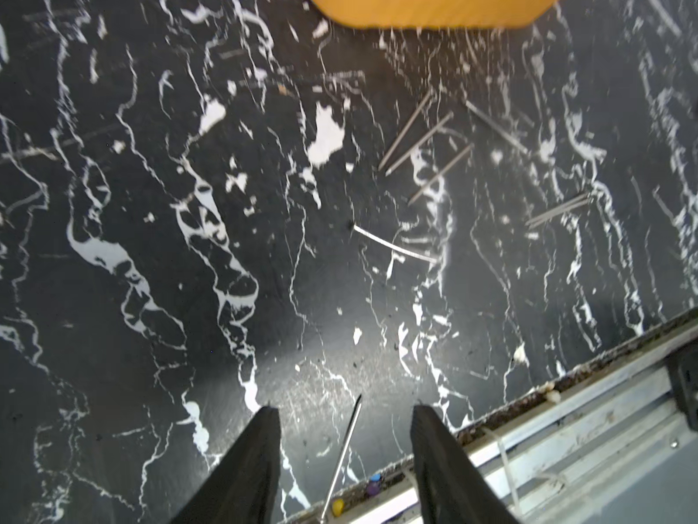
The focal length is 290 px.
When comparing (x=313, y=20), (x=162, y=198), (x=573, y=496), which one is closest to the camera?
(x=162, y=198)

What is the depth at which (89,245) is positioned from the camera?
0.160 meters

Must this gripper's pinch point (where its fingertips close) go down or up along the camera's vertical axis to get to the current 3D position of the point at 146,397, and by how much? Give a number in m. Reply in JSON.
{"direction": "down", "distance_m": 0.022}

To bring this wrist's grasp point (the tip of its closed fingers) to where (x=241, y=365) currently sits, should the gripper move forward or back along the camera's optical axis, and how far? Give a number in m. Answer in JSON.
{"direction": "forward", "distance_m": 0.082}

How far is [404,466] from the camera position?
0.682ft

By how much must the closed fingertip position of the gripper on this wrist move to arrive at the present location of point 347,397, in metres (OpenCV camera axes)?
(-0.001, 0.035, 0.100)

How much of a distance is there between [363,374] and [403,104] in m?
0.186

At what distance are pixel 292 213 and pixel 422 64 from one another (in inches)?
5.99

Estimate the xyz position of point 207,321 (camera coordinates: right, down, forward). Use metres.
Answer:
(-0.084, 0.033, 0.174)

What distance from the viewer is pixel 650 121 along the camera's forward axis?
0.982ft

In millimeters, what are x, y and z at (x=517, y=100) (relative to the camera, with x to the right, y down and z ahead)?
(145, -131, 250)

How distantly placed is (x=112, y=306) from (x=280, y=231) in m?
0.099

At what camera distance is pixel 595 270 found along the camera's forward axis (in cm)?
26.6

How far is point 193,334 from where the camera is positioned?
172mm

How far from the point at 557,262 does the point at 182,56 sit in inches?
12.45

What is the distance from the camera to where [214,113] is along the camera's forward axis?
0.181 m

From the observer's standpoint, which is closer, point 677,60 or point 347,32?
point 347,32

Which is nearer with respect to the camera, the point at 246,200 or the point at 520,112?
the point at 246,200

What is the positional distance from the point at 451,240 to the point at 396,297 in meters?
0.061

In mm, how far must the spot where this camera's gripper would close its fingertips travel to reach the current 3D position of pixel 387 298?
117

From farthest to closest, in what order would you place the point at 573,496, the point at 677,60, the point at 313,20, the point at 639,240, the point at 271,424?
the point at 677,60, the point at 639,240, the point at 573,496, the point at 313,20, the point at 271,424

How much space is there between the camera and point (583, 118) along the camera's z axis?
27.1 cm

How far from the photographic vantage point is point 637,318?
0.913 feet

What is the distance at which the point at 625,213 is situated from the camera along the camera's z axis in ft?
0.922

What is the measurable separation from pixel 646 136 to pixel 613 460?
292 mm

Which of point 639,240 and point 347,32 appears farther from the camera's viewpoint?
point 639,240

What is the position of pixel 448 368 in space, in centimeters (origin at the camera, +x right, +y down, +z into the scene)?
(7.3, 7.3, 21.8)
